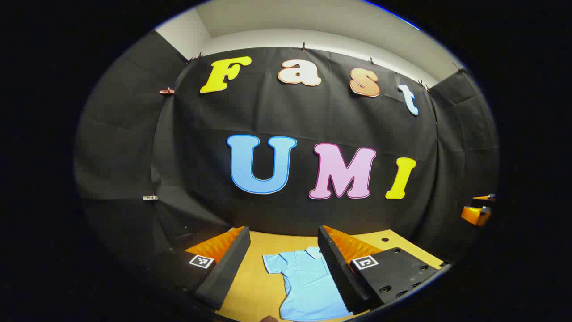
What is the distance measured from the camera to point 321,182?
681mm

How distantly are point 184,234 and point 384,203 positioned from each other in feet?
4.081

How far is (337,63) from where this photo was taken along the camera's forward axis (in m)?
0.665

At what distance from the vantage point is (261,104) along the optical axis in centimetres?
66.2

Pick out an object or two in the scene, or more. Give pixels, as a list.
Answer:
- light blue short-sleeved shirt (308, 281)
- wooden table (258, 290)

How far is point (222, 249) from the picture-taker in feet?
0.304

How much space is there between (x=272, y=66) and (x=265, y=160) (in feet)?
2.164

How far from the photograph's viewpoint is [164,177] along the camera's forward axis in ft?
1.973

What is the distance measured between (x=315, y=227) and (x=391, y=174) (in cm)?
58.2

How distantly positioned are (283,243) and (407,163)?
964 millimetres

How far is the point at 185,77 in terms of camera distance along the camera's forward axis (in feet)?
2.130

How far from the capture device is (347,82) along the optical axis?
67.4 centimetres

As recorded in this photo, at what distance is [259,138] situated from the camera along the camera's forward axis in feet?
2.175

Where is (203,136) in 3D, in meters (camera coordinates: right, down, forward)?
(-0.433, -0.165, 0.651)

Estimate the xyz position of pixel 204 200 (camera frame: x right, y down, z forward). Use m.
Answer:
(-0.462, 0.231, 0.694)
